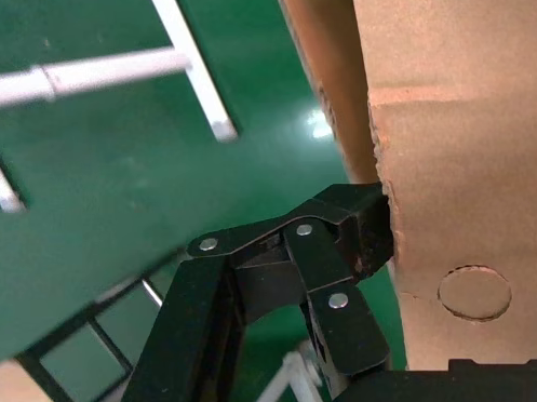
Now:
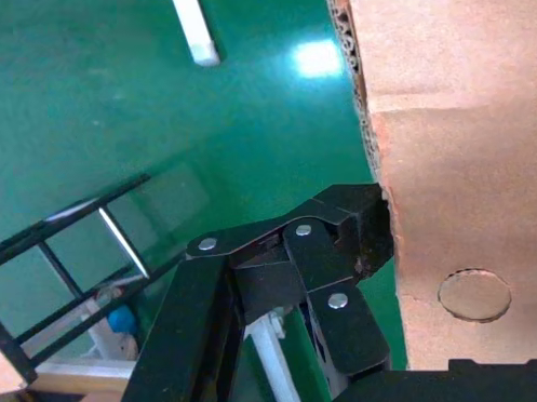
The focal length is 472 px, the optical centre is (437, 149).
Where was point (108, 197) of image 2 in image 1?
[147, 271]
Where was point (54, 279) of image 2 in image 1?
[106, 353]
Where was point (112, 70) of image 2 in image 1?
[144, 156]
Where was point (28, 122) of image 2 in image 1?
[72, 212]
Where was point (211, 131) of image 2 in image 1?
[234, 198]
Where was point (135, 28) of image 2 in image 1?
[161, 116]
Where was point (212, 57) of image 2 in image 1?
[230, 133]
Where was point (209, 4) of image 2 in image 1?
[222, 87]
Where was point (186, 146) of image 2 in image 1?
[213, 215]
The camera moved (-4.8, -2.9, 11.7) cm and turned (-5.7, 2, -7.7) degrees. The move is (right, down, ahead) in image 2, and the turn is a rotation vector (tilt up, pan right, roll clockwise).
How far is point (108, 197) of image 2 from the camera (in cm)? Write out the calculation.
Match in image 1: (147, 271)
Lens distortion: small
Without the rotation = (147, 271) rotated by (5.7, -2, 7.7) degrees = (118, 183)
Shift in y = 183 − 197 = -14 px
Pixels from centre = 183 − 149 = 34 px
Depth = (focal length × move down − pixels from centre × move ahead) / shift = (472 × (-2.9) − 34 × 11.7) / (-14) = (-1368.8 − 397.8) / (-14) = -1766.6 / (-14) = 126.2 cm
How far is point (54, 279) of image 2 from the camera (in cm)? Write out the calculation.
Match in image 1: (106, 353)
Lens distortion: too large to triangulate
Depth by eye ≈ 152.0 cm
